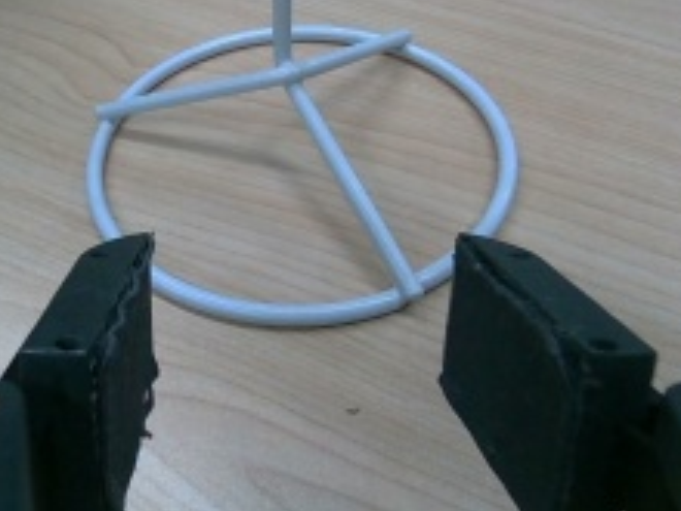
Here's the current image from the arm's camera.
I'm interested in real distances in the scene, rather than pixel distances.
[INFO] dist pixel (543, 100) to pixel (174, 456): 169 mm
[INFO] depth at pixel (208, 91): 206 mm
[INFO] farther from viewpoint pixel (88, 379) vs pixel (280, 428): Pixel (280, 428)
